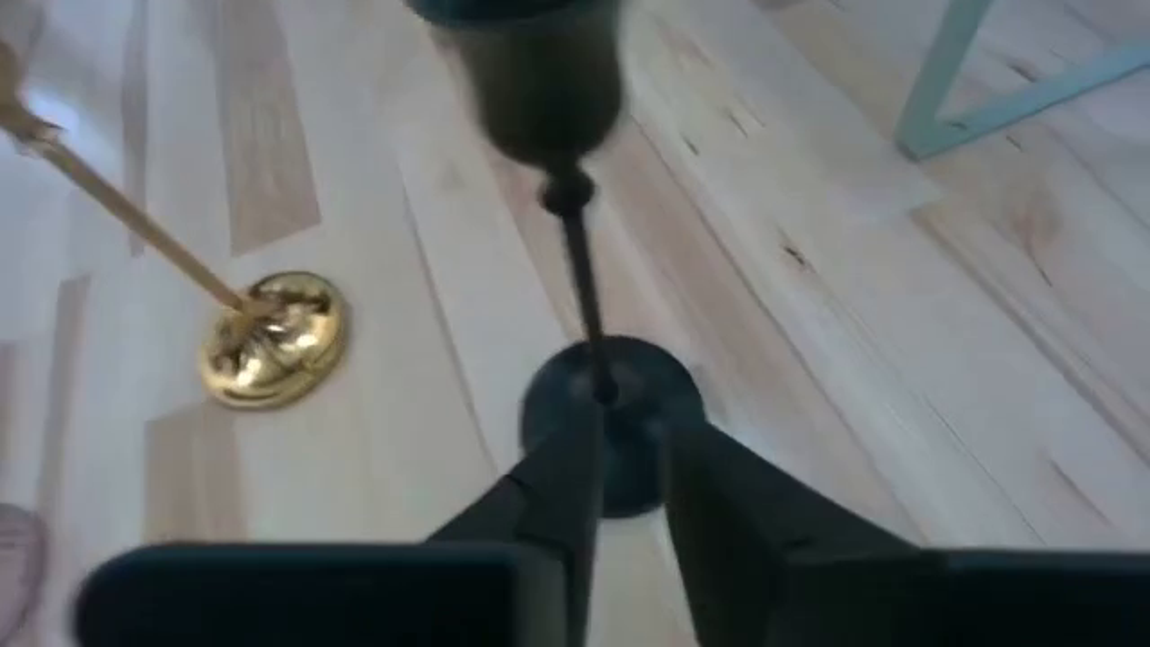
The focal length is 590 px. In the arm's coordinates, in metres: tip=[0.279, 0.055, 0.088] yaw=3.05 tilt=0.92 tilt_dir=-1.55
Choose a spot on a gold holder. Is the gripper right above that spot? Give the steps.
Gold holder: at (274, 347)
Where the gripper would land: (651, 538)
Offset right in the image ~ -0.151 m
Offset up in the image ~ 0.078 m
Image right, in the arm's axes = (cos(yaw), sin(yaw)) = (cos(3.05), sin(3.05)) = (-0.996, 0.091)
Image up, in the arm's axes = (-sin(yaw), cos(yaw)) = (-0.091, -0.996)
Move = offset right * image right + offset up * image up = -0.151 * (-0.996, 0.091) + 0.078 * (-0.091, -0.996) = (0.143, -0.091) m
Goal = tip + move = (0.279, 0.055) + (0.143, -0.091) = (0.422, -0.036) m
Length of the move = sqrt(0.143**2 + (-0.091)**2) = 0.169 m
Lined up (within 0.02 m)? 0.169 >= 0.02, so no
